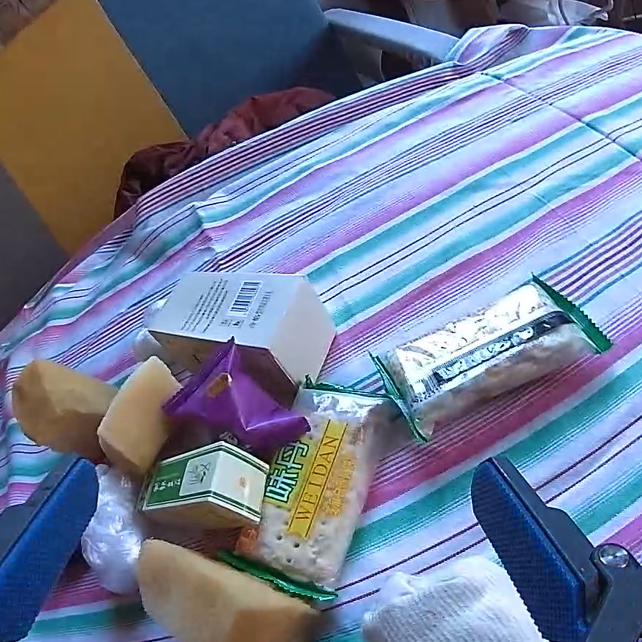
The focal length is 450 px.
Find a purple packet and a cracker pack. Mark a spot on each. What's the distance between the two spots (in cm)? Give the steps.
Purple packet: pixel (239, 396), depth ≈ 21.4 cm
Cracker pack: pixel (318, 508), depth ≈ 19.0 cm
Difference in the image plane ≈ 6.0 cm
Depth difference = 21.4 - 19.0 = 2.4 cm
Distance = √(difference in the image plane² + depth difference²) = √(6.0² + 2.4²) = 6.5 cm
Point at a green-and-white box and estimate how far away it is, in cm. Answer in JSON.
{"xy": [205, 482], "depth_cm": 19.0}
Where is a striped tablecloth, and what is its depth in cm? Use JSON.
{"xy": [614, 195], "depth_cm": 23.3}
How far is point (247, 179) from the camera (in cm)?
43.1
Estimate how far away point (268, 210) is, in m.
0.387
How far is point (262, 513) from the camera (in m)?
0.199
